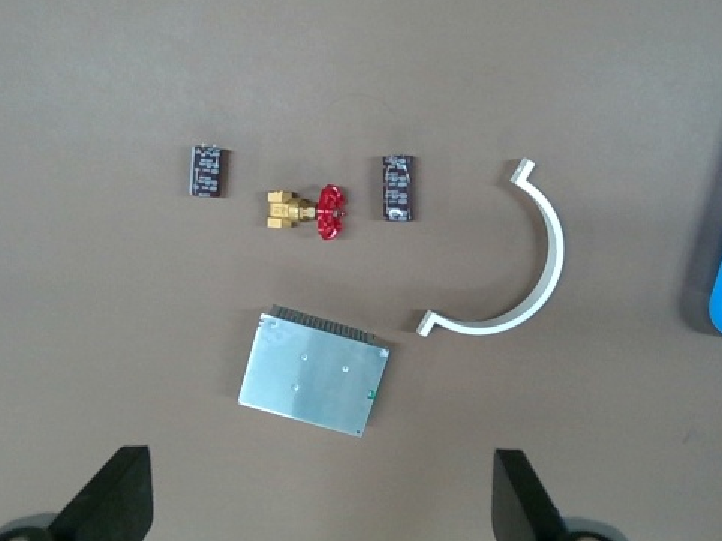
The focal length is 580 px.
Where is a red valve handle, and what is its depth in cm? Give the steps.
Location: (331, 201)
Endpoints: (331, 185), (331, 239)
Apparent size = 239 - 185 = 54 px
Physical size ≈ 5.0 cm
Depth = focal length * physical size / apparent size = 580 * 5.0 / 54 = 53.7 cm
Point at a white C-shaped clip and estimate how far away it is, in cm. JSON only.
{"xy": [535, 300], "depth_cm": 57.1}
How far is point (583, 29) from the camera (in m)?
0.541
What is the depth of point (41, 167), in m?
0.570
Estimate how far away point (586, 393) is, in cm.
61.3
